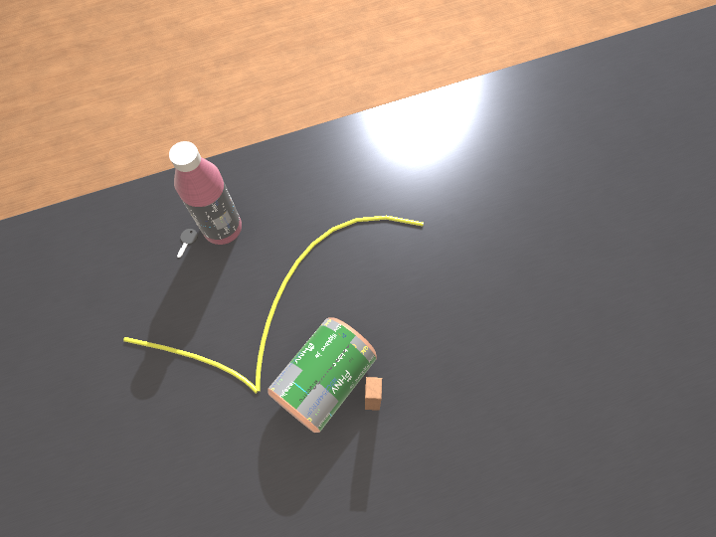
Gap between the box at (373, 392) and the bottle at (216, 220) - 26 cm
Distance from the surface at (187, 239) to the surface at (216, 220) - 8 cm
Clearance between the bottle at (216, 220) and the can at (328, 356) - 18 cm
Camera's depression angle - 67 degrees
